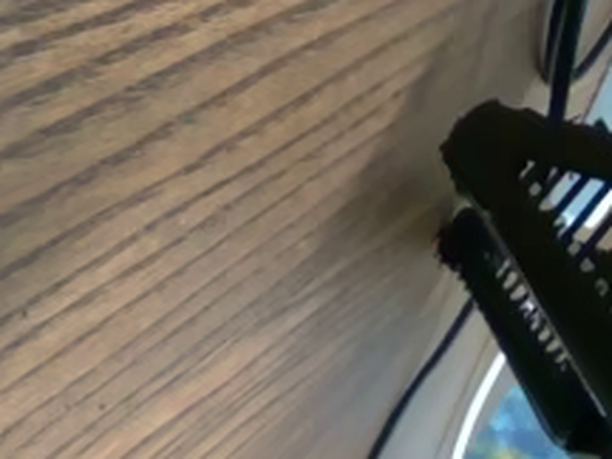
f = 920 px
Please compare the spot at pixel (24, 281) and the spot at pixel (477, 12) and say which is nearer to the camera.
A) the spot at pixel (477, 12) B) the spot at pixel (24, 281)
B
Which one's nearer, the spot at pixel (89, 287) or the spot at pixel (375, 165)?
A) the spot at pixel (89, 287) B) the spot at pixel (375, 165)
A
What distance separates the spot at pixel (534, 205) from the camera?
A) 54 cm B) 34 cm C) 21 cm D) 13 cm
C
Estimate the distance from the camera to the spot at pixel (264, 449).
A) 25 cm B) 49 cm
A
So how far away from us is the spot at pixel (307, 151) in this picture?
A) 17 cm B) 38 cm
A
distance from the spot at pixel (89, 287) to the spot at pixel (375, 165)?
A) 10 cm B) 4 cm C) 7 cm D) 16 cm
A
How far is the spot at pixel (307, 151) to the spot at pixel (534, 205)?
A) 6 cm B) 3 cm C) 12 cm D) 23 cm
A
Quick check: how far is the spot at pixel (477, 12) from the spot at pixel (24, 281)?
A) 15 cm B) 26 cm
A
